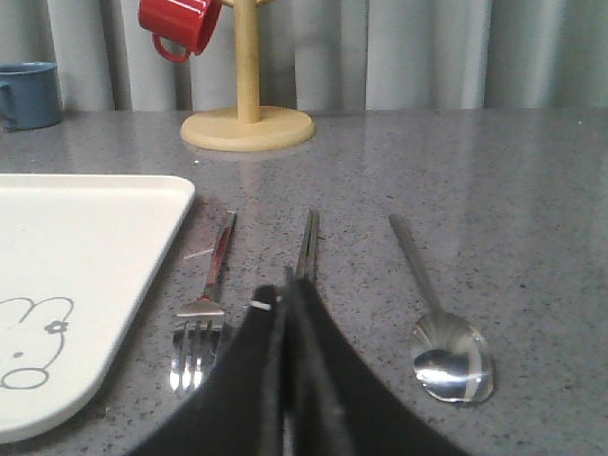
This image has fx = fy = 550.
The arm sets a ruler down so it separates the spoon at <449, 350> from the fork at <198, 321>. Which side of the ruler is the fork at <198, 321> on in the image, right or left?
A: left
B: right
A
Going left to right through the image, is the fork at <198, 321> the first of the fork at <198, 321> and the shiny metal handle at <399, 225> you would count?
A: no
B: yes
B
